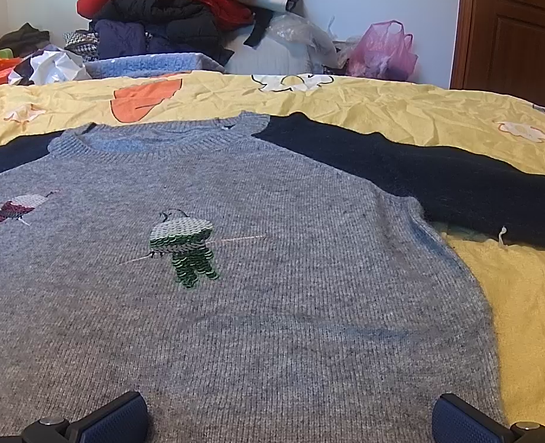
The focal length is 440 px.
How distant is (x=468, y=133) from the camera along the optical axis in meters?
0.402

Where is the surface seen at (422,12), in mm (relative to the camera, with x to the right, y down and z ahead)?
(721, -1070, 1939)

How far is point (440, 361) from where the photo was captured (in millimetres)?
151

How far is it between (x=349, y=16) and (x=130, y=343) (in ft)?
7.195

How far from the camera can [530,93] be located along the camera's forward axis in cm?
194.8

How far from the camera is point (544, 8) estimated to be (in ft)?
5.643

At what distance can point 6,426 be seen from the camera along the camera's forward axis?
4.93 inches

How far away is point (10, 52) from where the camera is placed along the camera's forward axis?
6.330ft

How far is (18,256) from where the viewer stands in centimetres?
22.4

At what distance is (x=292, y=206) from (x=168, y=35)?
1426 millimetres

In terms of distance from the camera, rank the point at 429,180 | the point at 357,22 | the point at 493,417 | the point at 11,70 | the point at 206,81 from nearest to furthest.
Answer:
1. the point at 493,417
2. the point at 429,180
3. the point at 206,81
4. the point at 11,70
5. the point at 357,22

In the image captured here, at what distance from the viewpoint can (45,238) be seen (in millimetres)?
240

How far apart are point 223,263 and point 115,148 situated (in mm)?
216

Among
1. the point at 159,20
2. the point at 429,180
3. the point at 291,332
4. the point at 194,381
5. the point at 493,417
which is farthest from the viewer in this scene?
the point at 159,20

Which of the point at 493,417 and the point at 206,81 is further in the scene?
the point at 206,81

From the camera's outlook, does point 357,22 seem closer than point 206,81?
No

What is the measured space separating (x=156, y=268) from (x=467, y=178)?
8.44 inches

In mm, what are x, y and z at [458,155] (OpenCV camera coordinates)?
(146, -56, 327)

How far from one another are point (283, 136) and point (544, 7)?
7.100 feet

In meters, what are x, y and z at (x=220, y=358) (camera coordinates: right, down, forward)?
(-0.020, 0.050, 0.157)

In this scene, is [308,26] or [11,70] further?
[308,26]

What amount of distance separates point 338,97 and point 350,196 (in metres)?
0.251

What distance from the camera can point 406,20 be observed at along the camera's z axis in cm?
197.6
